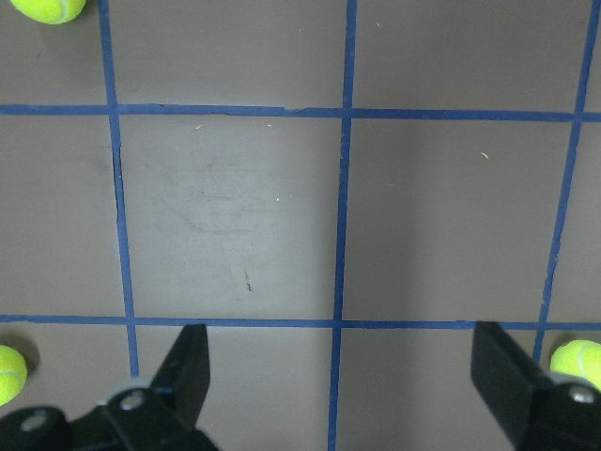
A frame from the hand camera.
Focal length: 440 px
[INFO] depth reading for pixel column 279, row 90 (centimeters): 44.4
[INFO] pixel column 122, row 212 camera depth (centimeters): 47.5
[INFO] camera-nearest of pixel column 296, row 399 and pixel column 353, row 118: pixel column 353, row 118
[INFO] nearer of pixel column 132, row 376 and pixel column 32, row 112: pixel column 32, row 112
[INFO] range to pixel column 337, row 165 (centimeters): 46.4
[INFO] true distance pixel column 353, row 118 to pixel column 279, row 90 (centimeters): 8.1
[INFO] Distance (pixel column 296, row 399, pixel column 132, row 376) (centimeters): 19.9
